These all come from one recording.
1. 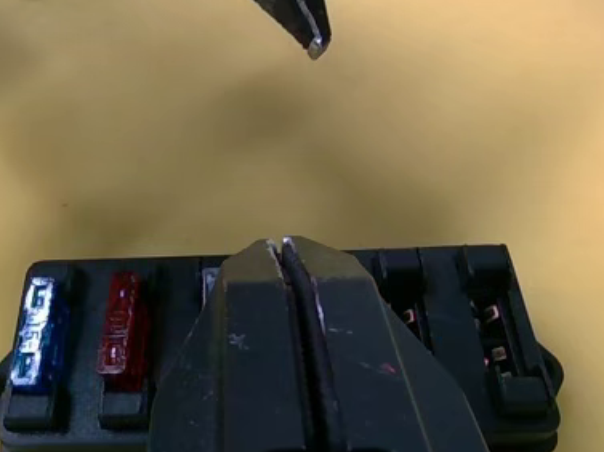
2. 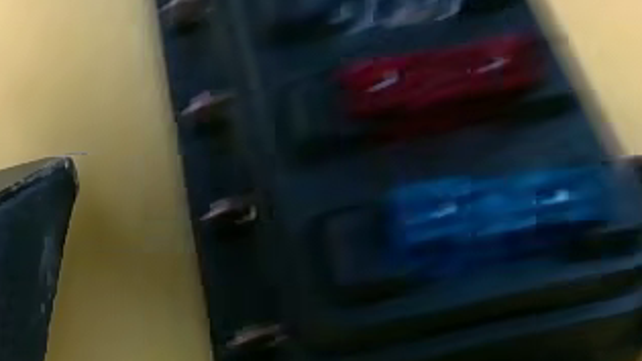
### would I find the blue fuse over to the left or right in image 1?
left

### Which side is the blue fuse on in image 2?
right

